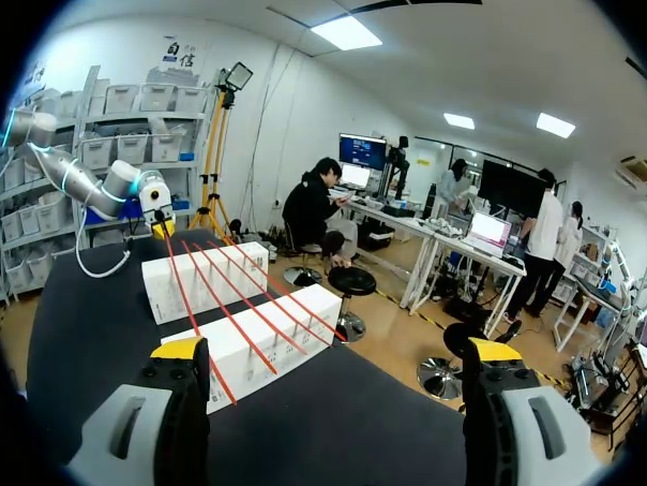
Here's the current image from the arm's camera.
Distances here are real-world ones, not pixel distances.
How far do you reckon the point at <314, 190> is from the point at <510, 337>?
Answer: ~1.55 m
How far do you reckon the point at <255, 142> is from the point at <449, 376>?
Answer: ~3.02 m
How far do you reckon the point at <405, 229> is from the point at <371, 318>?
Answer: ~0.77 m
